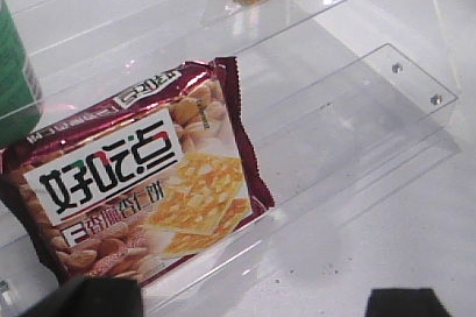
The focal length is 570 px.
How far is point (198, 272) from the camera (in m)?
0.387
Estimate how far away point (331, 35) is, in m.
0.533
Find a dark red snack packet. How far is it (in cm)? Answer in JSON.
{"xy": [127, 187], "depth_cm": 31.3}
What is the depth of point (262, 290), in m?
0.380
